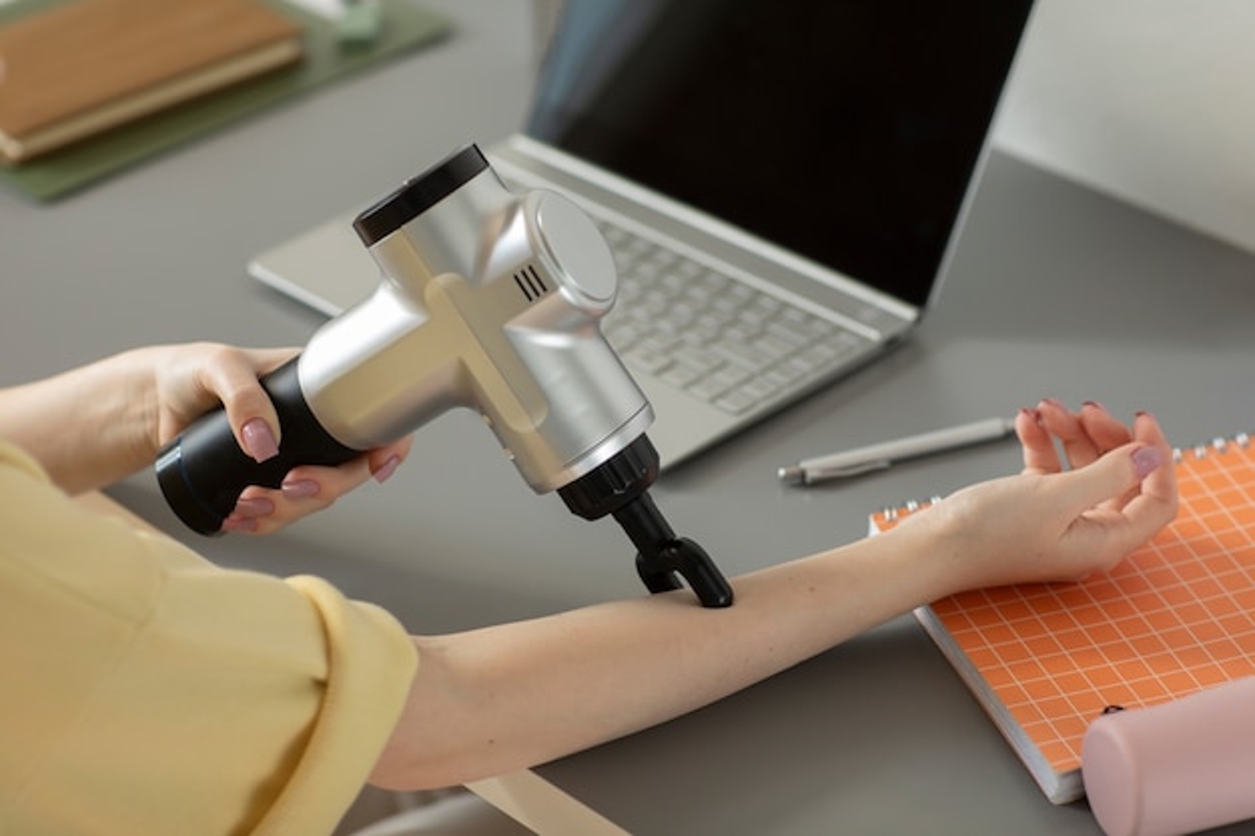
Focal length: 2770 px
which nearer the white pen vs the surface at x=1007, y=203	the white pen
3D dist the massage gun at pixel x=466, y=349 to the white pen at pixel x=895, y=452	0.29 meters
z offset the surface at x=590, y=63 from the massage gun at pixel x=466, y=349	0.43 meters
the laptop keyboard z-depth	1.51 meters
direct distance the laptop keyboard at pixel x=716, y=329–the pen clip at pixel x=845, y=470	0.14 meters
the surface at x=65, y=692 depth	1.08 meters
